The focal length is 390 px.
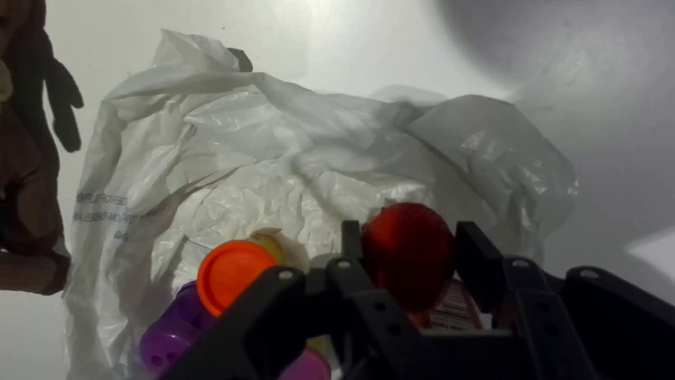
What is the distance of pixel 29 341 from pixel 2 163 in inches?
7.82

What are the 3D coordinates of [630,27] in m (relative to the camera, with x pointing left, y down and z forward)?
(-0.162, -0.092, 0.216)

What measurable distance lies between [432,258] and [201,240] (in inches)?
7.52

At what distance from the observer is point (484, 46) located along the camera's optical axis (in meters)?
0.227

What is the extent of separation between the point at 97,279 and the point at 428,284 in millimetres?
217

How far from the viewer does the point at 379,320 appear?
0.091 metres

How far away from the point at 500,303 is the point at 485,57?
0.162 metres

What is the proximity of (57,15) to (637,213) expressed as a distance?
0.395m

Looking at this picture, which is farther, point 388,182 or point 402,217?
point 388,182

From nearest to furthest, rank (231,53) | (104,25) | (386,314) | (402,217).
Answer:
(386,314) → (402,217) → (231,53) → (104,25)

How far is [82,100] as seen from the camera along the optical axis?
0.267m

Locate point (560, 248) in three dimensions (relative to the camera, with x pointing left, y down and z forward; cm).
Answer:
(-15.0, 3.8, 26.4)

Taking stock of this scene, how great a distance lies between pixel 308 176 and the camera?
0.260 m

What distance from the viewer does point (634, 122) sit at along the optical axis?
9.12 inches

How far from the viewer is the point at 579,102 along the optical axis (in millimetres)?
231

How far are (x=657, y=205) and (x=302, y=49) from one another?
9.66 inches

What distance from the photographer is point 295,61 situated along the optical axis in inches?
9.53

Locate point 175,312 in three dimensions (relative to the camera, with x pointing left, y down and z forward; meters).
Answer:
(0.115, 0.084, 0.271)

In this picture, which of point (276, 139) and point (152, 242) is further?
point (152, 242)

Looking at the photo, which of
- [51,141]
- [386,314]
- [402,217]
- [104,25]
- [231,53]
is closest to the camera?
[386,314]

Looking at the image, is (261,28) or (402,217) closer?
(402,217)

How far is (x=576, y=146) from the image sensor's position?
0.787 ft

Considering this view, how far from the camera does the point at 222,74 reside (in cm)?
20.1
